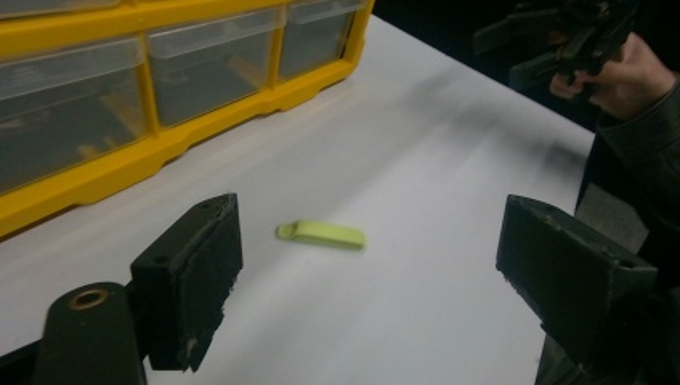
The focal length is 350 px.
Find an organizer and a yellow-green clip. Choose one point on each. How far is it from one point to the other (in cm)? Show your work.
Organizer: at (135, 76), depth ≈ 22.2 cm
Yellow-green clip: at (308, 231), depth ≈ 26.0 cm
Difference in the image plane ≈ 15.0 cm
Depth difference = 26.0 - 22.2 = 3.8 cm
Distance = sqrt(difference in the image plane^2 + depth difference^2) = sqrt(15.0^2 + 3.8^2) = 15.5 cm
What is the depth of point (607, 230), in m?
1.369
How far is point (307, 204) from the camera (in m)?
0.291
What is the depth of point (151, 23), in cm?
20.3
